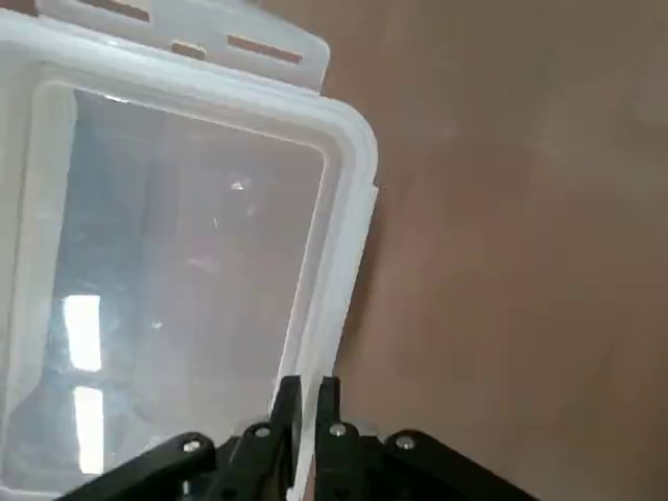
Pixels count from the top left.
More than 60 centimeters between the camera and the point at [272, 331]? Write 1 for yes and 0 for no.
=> 0
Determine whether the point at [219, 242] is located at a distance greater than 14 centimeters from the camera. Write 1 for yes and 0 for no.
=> 1
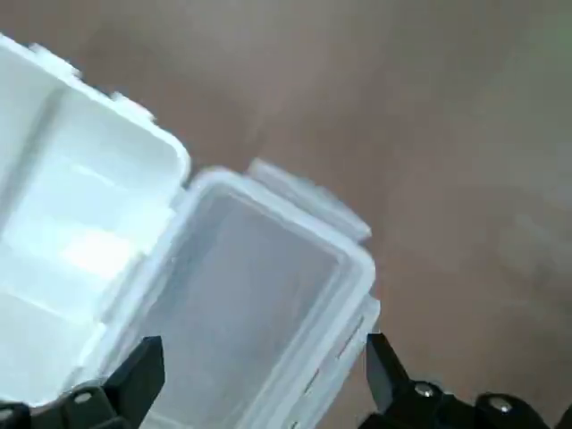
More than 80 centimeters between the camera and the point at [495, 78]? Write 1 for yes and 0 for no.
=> 0
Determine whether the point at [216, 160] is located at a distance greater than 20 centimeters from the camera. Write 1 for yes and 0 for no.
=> 1
